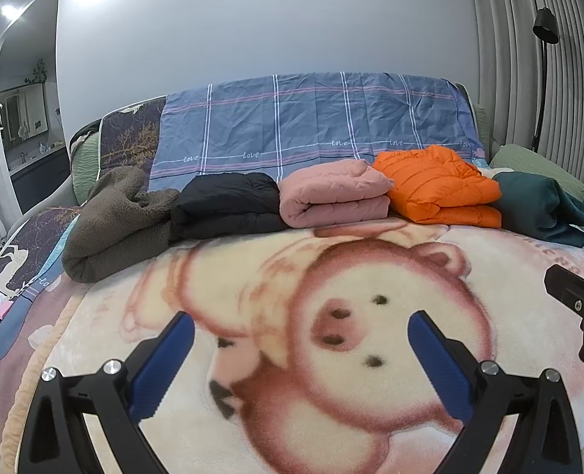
- distance camera the spot at pixel (102,302)
(Unit: inches)
- approx. 14.3 in
- I'd like to know the distance between the bear-print blanket @ (283,444) and the spot at pixel (261,362). (Unit: inches)
- approx. 3.8 in
- how far apart the spot at pixel (306,68) and the spot at pixel (234,200)
(Unit: inches)
- approx. 40.7 in
- Where along the depth axis is the bear-print blanket @ (283,444), counting from the camera (inches)?
- approx. 6.9 in
- Do you think the spot at pixel (261,362) or the spot at pixel (155,330) is closer to the camera?
- the spot at pixel (261,362)
- How far away does the spot at pixel (203,41) sit from the point where this was shot (inches)?
- approx. 40.7 in
- Going by depth from the camera, is the spot at pixel (234,200) the nearer one relative to the spot at pixel (306,68)?
- yes
- I'm wondering how far the spot at pixel (102,302) is from the spot at pixel (203,41). (Unit: inches)
- approx. 52.1 in
